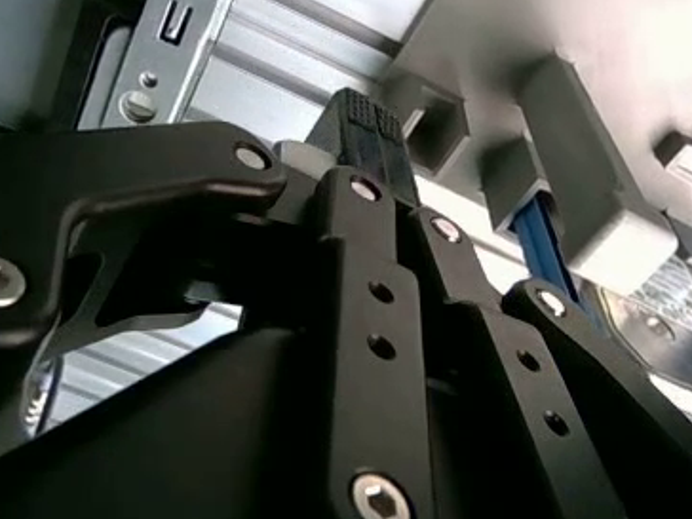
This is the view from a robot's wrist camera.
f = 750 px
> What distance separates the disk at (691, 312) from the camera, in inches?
13.6
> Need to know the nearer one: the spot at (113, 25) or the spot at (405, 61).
spot at (113, 25)
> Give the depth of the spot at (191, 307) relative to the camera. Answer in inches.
4.4
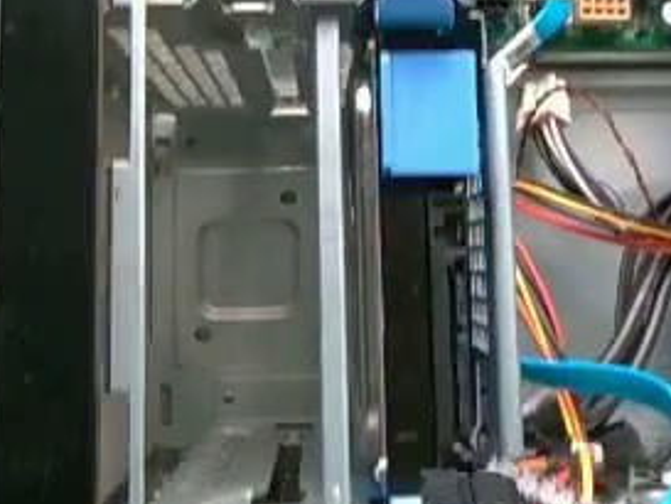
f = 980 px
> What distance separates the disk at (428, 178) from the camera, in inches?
8.2
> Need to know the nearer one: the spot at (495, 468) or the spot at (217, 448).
spot at (495, 468)
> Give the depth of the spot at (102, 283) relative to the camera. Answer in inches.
7.4
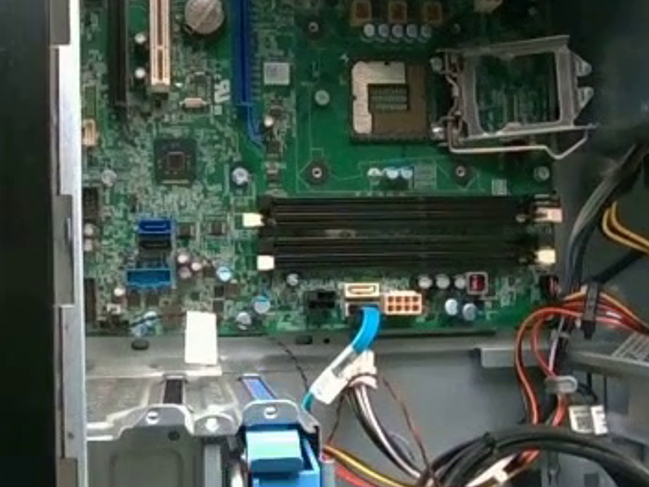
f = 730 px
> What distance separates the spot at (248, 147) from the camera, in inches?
14.4
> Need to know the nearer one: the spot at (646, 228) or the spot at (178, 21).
spot at (178, 21)
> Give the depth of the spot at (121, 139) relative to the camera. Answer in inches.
13.9
